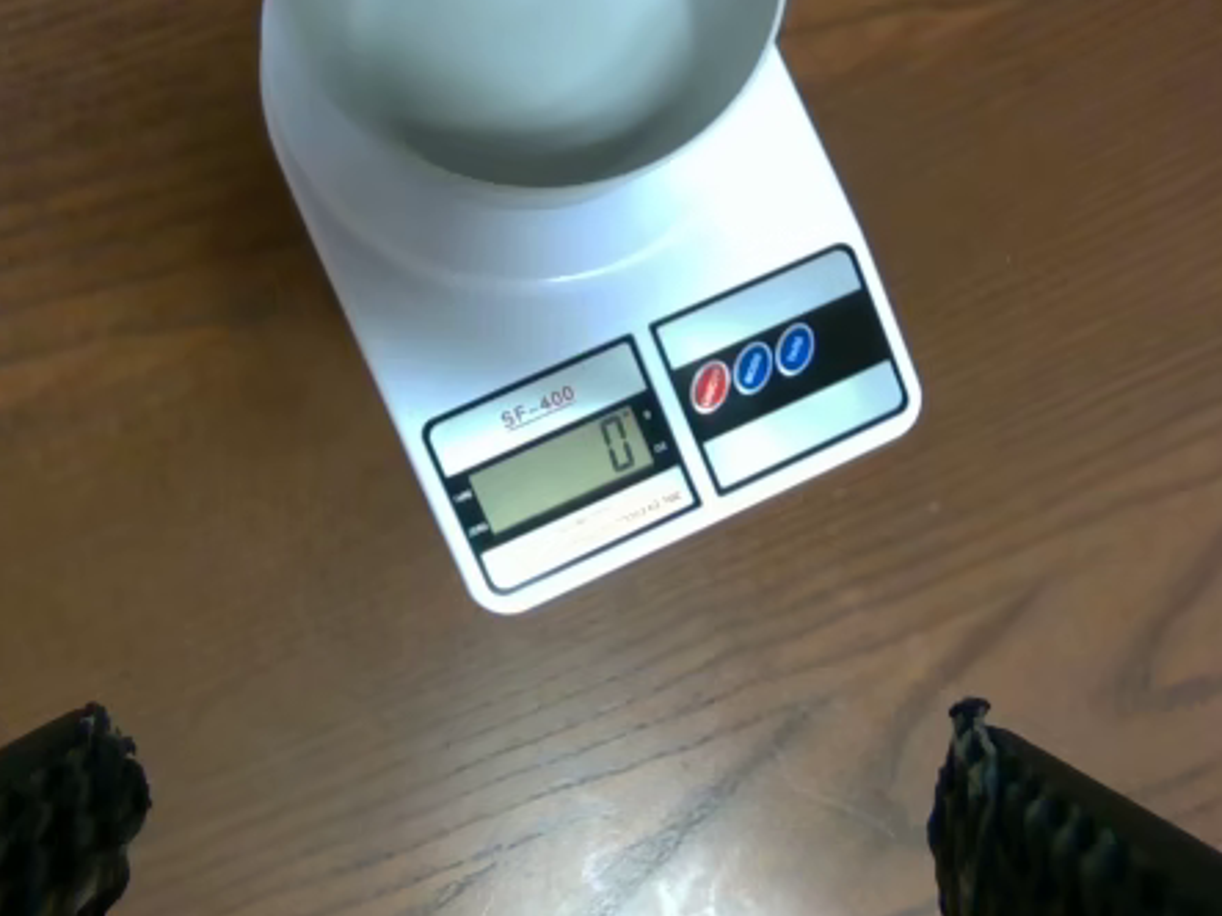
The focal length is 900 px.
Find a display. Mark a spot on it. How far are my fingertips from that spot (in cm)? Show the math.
Where the fingertips would meet: pixel (535, 776), depth ≈ 9.5 cm
Display: pixel (597, 453), depth ≈ 26.4 cm
Forward = object depth - fingertip depth = 26.4 - 9.5 = 16.9 cm
Right of the fingertips ≈ 1.6 cm
Down from the fingertips ≈ -3.5 cm
Straight-line distance = √(forward² + right² + down²) = √(16.9² + 1.6² + (-3.5)²) = 17.3 cm
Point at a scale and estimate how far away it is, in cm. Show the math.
Position in the image: (633, 346)
Edges: (349, 316), (806, 114)
Size in the image = √((806 - 349)² + (316 - 114)²) = 500 px
Actual size ≈ 15.0 cm
Distance from the camera = focal length × actual size / size in the image = 900 × 15.0 / 500 = 27.0 cm
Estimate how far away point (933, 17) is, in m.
0.302
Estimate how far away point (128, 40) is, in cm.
27.8
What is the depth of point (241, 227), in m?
0.277
